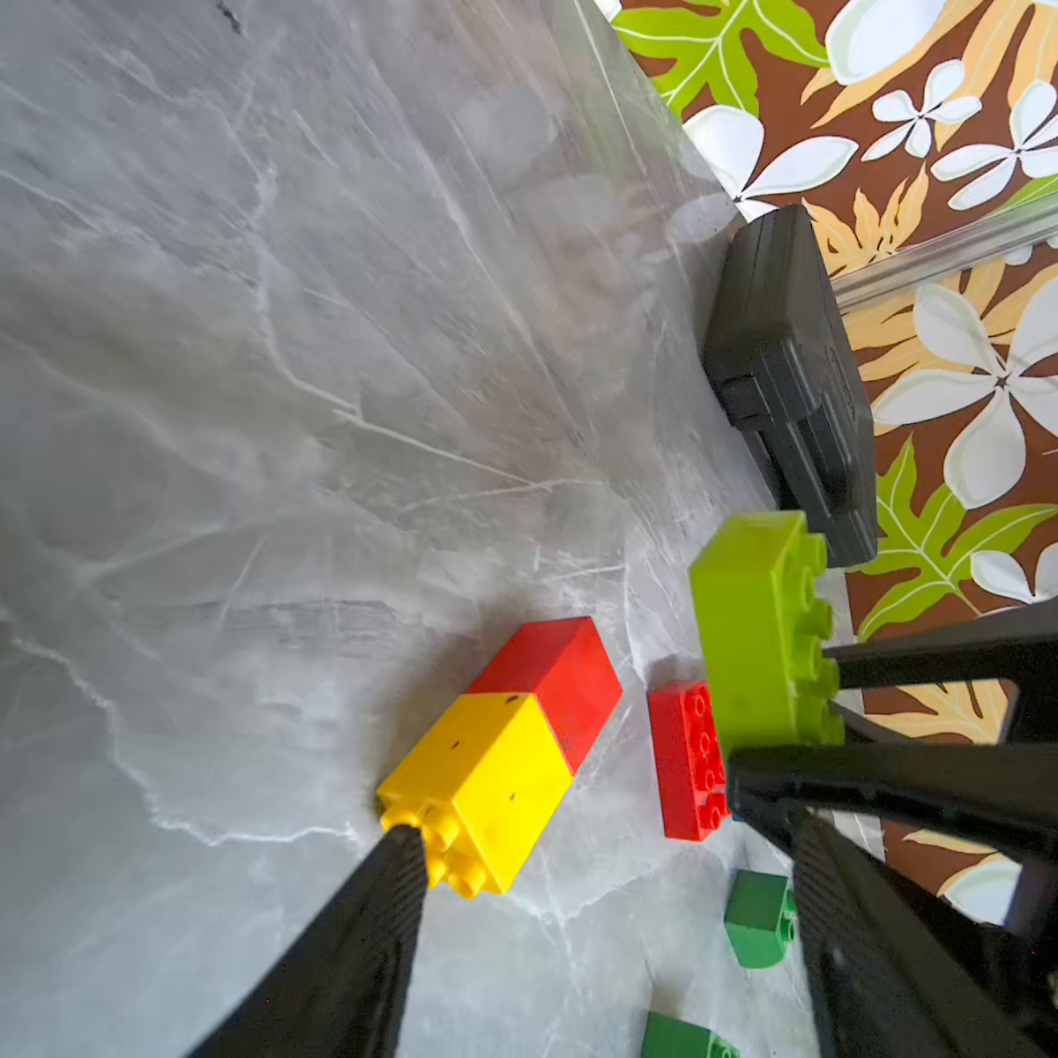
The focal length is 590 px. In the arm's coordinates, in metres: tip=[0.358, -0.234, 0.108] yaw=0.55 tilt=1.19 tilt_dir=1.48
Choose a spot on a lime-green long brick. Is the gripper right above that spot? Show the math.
Lime-green long brick: at (763, 622)
Going straight down, the gripper lands at: (289, 831)
Gap right in the image ≈ 0.033 m
Gap up in the image ≈ 0.040 m
Image right, in the arm's axes = (cos(yaw), sin(yaw)) = (cos(0.55), sin(0.55)) = (0.853, 0.523)
Image up, in the arm's axes = (-sin(yaw), cos(yaw)) = (-0.523, 0.853)
Move = gap right * image right + gap up * image up = 0.033 * (0.853, 0.523) + 0.040 * (-0.523, 0.853) = (0.007, 0.051) m
New position = tip + move = (0.358, -0.234) + (0.007, 0.051) = (0.365, -0.183) m
Length of the move = sqrt(0.007^2 + 0.051^2) = 0.051 m
Lined up (within 0.02 m)? 0.051 >= 0.02, so no
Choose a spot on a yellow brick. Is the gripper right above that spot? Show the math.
Yellow brick: at (481, 784)
Going straight down, the gripper lands at: (289, 831)
Gap right in the image ≈ 0.034 m
Gap up in the image ≈ 0.010 m
Image right, in the arm's axes = (cos(yaw), sin(yaw)) = (cos(0.55), sin(0.55)) = (0.853, 0.523)
Image up, in the arm's axes = (-sin(yaw), cos(yaw)) = (-0.523, 0.853)
Move = gap right * image right + gap up * image up = 0.034 * (0.853, 0.523) + 0.010 * (-0.523, 0.853) = (0.024, 0.026) m
New position = tip + move = (0.358, -0.234) + (0.024, 0.026) = (0.382, -0.208) m
Length of the move = sqrt(0.024^2 + 0.026^2) = 0.035 m
Lined up (within 0.02 m)? 0.035 >= 0.02, so no
